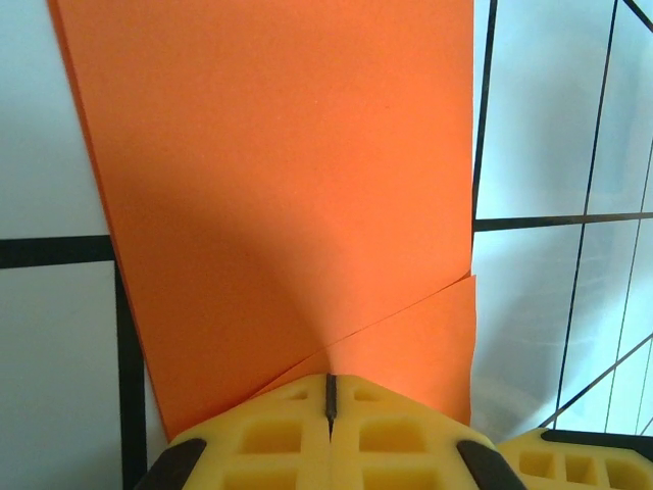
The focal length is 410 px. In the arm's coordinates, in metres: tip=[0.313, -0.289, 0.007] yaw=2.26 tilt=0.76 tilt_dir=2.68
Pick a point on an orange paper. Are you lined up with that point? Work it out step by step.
Orange paper: at (280, 143)
Spot straight below the gripper: (324, 390)
Gap right in the image ≈ -0.011 m
Gap up in the image ≈ 0.056 m
Image right, in the arm's axes = (cos(yaw), sin(yaw)) = (cos(2.26), sin(2.26)) = (-0.636, 0.772)
Image up, in the arm's axes = (-sin(yaw), cos(yaw)) = (-0.772, -0.636)
Move = gap right × image right + gap up × image up = -0.011 × (-0.636, 0.772) + 0.056 × (-0.772, -0.636) = (-0.036, -0.044) m
Target = tip + move = (0.313, -0.289) + (-0.036, -0.044) = (0.277, -0.333) m
Distance to move = √((-0.036)² + (-0.044)²) = 0.057 m
Lined up (within 0.02 m)? 0.057 ≥ 0.02, so no
